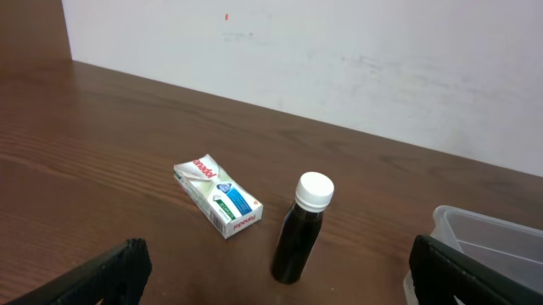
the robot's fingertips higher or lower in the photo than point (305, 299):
higher
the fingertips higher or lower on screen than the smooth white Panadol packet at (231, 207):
lower
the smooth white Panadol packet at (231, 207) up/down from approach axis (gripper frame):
down 4.3 inches
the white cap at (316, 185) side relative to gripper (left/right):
right
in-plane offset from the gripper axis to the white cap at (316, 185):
right 1.4 inches / down 1.9 inches
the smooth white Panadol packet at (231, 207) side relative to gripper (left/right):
left
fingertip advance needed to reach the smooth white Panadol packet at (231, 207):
6.6 inches
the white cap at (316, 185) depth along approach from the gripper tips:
4.6 inches
